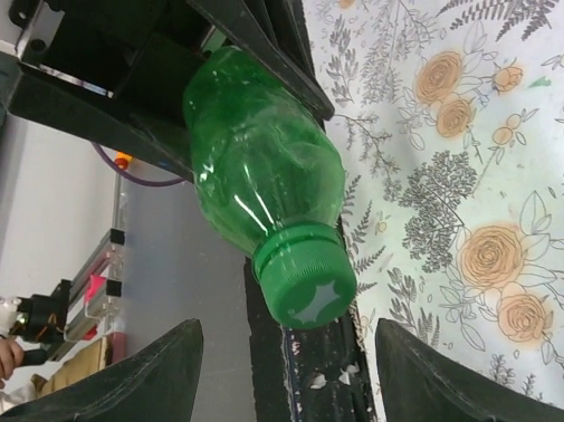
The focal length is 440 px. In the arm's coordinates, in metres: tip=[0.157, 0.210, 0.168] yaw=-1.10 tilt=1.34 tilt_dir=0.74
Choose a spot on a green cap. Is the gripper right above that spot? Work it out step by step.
Green cap: at (304, 270)
Spot straight below the gripper: (500, 370)
Offset right in the image ≈ 0.021 m, after correcting for the viewing angle (in raw pixels, the point is left of the landing spot)
Offset up in the image ≈ 0.013 m
Image right, in the arm's axes = (cos(yaw), sin(yaw)) = (cos(-1.10), sin(-1.10)) = (0.454, -0.891)
Image up, in the arm's axes = (-sin(yaw), cos(yaw)) = (0.891, 0.454)
Move = offset right * image right + offset up * image up = 0.021 * (0.454, -0.891) + 0.013 * (0.891, 0.454) = (0.021, -0.013) m
Target = tip + move = (0.157, 0.210) + (0.021, -0.013) = (0.178, 0.197) m
Length of the move = sqrt(0.021^2 + (-0.013)^2) = 0.025 m
Lined up (within 0.02 m)? 0.025 >= 0.02, so no
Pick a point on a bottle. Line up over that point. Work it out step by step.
Bottle: at (268, 172)
Spot straight below the gripper: (500, 370)
Offset right in the image ≈ 0.006 m, after correcting for the viewing angle (in raw pixels, the point is left of the landing spot)
Offset up in the image ≈ 0.052 m
Image right, in the arm's axes = (cos(yaw), sin(yaw)) = (cos(-1.10), sin(-1.10)) = (0.454, -0.891)
Image up, in the arm's axes = (-sin(yaw), cos(yaw)) = (0.891, 0.454)
Move = offset right * image right + offset up * image up = 0.006 * (0.454, -0.891) + 0.052 * (0.891, 0.454) = (0.049, 0.018) m
Target = tip + move = (0.157, 0.210) + (0.049, 0.018) = (0.206, 0.228) m
Length of the move = sqrt(0.049^2 + 0.018^2) = 0.052 m
Lined up to begin with (within 0.02 m)? 0.052 >= 0.02, so no
